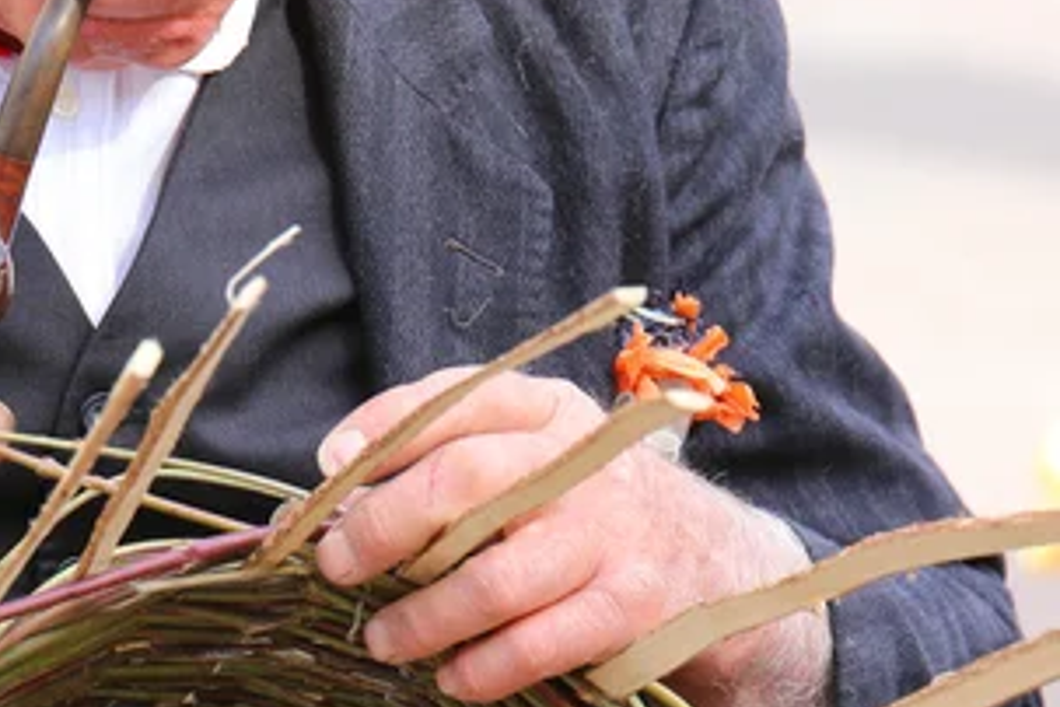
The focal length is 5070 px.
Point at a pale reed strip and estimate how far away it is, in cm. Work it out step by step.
Pixel: (428, 421)
Endpoints: (253, 554), (638, 288)
Span in pixels = √((638 - 253)² + (554 - 288)²) = 468 px
True span ≈ 14.3 cm
Depth = focal length × true span / span in pixels = 5070 × 14.3 / 468 = 154.9 cm
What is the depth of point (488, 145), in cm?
181.9
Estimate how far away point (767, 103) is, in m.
1.893
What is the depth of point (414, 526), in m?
1.560
